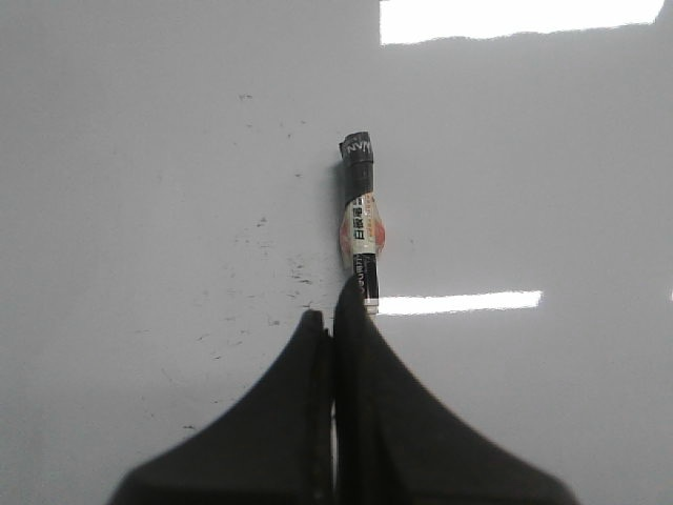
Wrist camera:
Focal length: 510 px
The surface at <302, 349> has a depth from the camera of 10.3 cm.
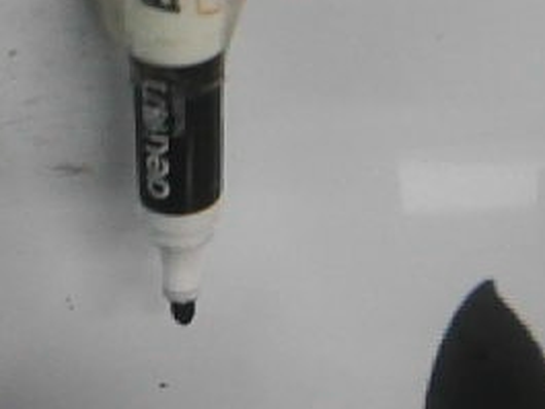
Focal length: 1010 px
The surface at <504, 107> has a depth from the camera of 19.1 cm.
